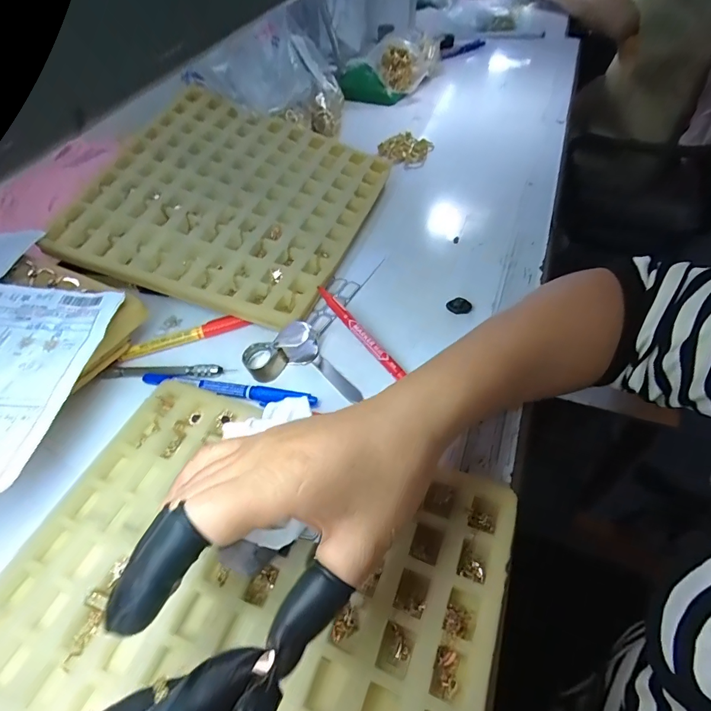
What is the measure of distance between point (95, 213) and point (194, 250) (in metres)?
0.107

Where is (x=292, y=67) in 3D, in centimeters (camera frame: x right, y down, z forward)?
(-7.8, -35.7, 51.1)

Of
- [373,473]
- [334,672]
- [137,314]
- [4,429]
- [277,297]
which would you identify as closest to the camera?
[373,473]

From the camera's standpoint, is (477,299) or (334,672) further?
(477,299)

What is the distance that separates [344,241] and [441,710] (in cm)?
35.5

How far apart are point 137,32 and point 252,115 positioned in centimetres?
18.7

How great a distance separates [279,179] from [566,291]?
30.5 centimetres

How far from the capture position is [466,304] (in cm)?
34.2

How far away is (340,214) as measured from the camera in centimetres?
42.4

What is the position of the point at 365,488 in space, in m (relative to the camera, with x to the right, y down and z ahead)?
(0.004, 0.052, 0.162)

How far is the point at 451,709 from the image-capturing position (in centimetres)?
17.8

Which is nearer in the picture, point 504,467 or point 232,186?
point 504,467

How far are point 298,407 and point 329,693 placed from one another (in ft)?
0.442

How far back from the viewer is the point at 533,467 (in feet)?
3.179

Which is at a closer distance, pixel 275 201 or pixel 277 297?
pixel 277 297

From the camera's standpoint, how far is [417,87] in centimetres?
65.7

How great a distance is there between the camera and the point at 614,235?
3.794 ft

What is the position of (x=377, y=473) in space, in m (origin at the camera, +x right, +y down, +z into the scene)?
(0.009, 0.047, 0.165)

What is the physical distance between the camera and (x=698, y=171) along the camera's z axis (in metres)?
0.979

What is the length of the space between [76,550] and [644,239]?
1.392 m

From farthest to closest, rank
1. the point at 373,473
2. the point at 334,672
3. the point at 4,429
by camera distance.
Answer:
1. the point at 4,429
2. the point at 334,672
3. the point at 373,473

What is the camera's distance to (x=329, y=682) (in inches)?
7.45

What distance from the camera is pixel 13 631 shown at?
0.216m
